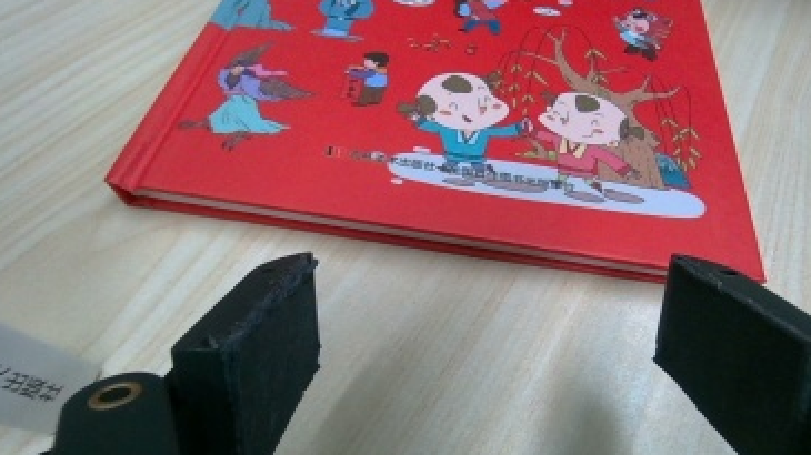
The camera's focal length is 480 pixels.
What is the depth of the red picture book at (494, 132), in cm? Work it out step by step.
Actual size ≈ 17.8 cm
Opposite edges: (136, 132), (729, 132)
Size in the image = 729 - 136 = 593 px
Distance from the camera = focal length · actual size / size in the image = 480 · 17.8 / 593 = 14.4 cm
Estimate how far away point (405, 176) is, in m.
0.134
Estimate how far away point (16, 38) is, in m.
0.170
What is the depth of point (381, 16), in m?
0.169
